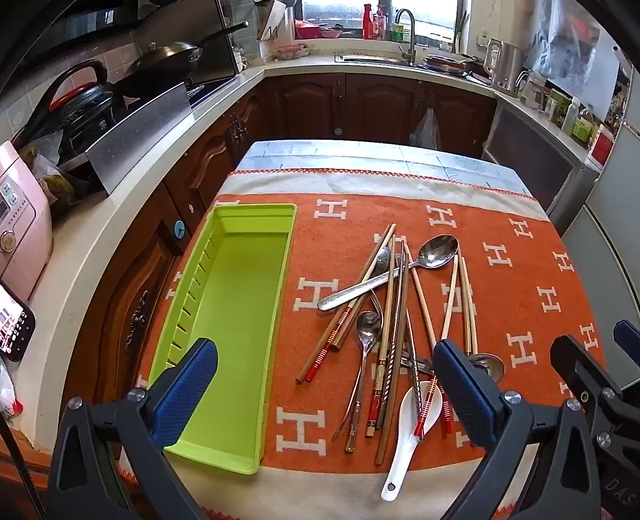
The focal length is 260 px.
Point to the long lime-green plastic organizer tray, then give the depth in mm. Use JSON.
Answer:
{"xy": [224, 320], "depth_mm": 270}

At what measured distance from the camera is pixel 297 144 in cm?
53.0

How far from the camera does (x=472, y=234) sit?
346mm

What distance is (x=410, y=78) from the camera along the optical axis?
0.855 meters

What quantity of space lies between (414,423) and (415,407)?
0.016 m

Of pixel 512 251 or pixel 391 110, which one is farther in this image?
pixel 391 110

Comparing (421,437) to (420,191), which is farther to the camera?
(420,191)

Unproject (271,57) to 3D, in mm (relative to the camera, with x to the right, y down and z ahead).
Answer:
(-259, -1075, 1022)

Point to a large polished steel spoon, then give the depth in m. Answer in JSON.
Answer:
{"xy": [438, 251], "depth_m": 0.306}

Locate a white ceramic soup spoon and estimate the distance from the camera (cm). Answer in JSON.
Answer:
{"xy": [407, 428], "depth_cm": 18.5}

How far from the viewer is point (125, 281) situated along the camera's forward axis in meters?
0.315

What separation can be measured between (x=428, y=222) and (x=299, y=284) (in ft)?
0.706

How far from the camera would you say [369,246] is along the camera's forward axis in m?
0.334

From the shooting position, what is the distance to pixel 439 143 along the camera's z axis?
42.56 inches

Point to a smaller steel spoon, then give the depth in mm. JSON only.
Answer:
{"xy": [367, 324], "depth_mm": 247}

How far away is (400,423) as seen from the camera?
0.190 m

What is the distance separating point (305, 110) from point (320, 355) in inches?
43.32

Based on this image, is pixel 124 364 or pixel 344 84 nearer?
pixel 124 364

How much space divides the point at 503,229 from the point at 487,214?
0.041 m

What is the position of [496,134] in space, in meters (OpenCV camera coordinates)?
(0.829, -0.601, 0.890)

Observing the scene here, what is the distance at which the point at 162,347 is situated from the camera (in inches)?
8.15
